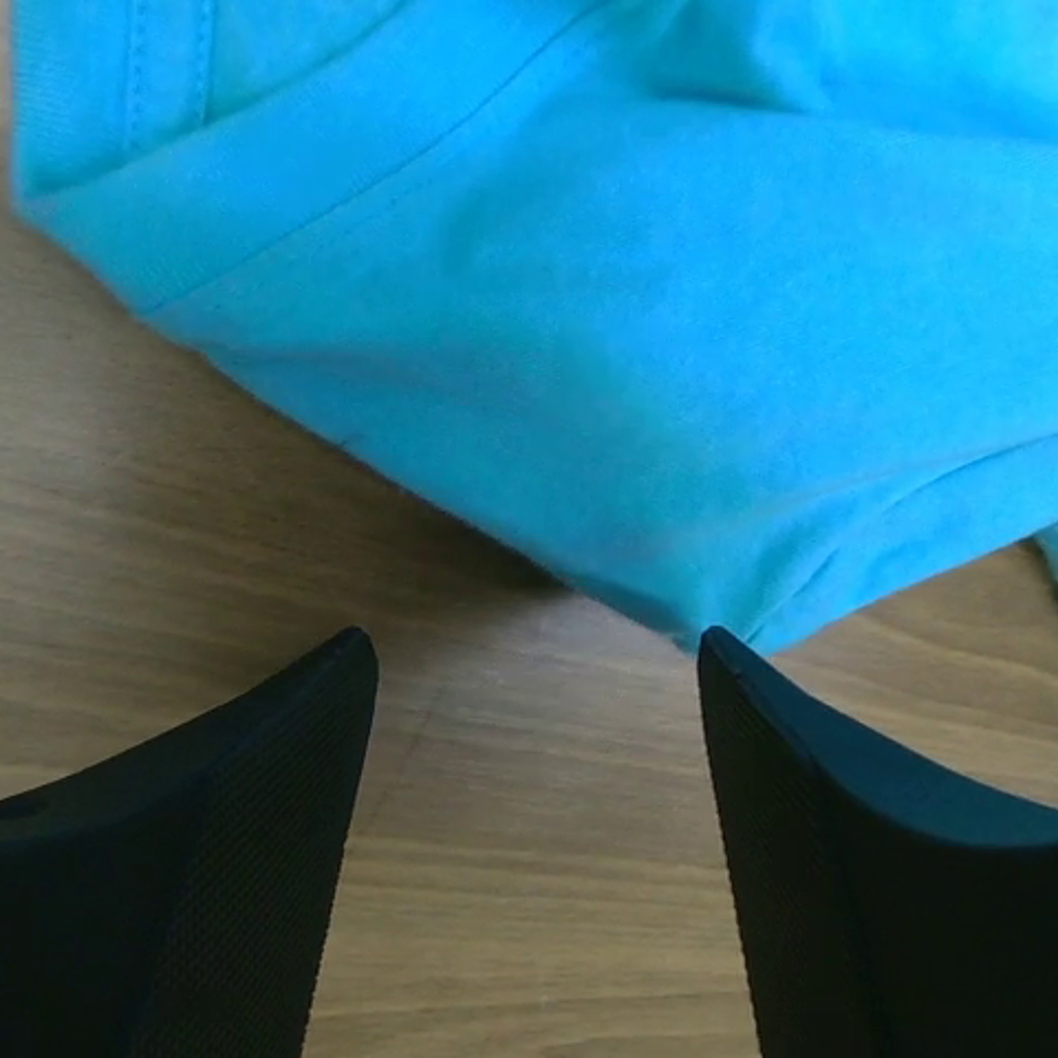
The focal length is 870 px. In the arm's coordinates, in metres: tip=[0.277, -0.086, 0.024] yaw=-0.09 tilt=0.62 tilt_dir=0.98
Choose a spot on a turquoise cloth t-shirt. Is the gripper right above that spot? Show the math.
Turquoise cloth t-shirt: at (768, 309)
Going straight down, the gripper lands at: (510, 620)
Error right in the image ≈ 0.031 m
Error up in the image ≈ 0.057 m
Image right, in the arm's axes = (cos(yaw), sin(yaw)) = (cos(-0.09), sin(-0.09)) = (0.996, -0.090)
Image up, in the arm's axes = (-sin(yaw), cos(yaw)) = (0.090, 0.996)
Move = error right * image right + error up * image up = 0.031 * (0.996, -0.090) + 0.057 * (0.090, 0.996) = (0.036, 0.054) m
New position = tip + move = (0.277, -0.086) + (0.036, 0.054) = (0.313, -0.032) m
Distance to move = sqrt(0.036^2 + 0.054^2) = 0.065 m
Lined up (within 0.02 m)? 0.065 >= 0.02, so no
